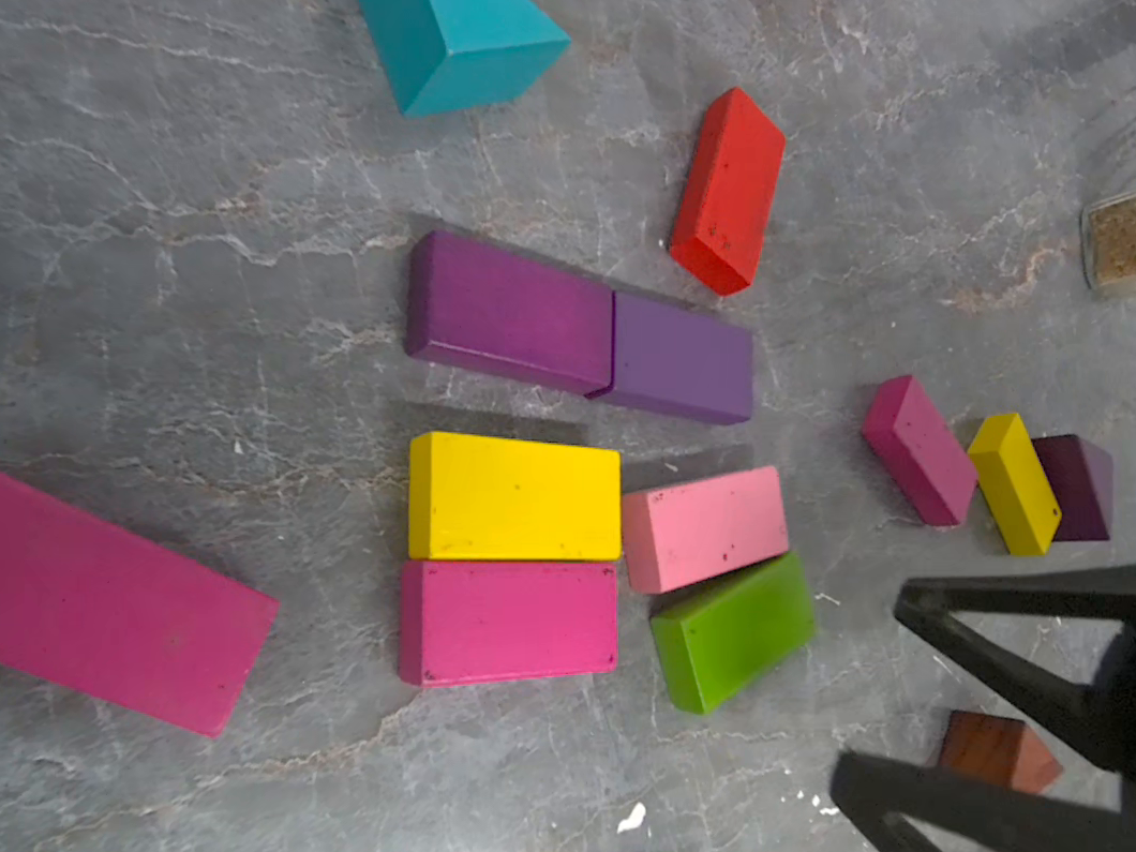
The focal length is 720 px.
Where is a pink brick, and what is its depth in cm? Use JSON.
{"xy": [706, 528], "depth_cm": 22.7}
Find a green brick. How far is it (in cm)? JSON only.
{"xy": [735, 631], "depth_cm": 23.0}
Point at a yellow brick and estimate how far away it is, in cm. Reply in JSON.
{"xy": [521, 502], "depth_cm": 19.1}
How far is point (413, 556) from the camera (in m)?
0.183
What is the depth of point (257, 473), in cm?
17.0
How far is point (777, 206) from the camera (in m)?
0.281
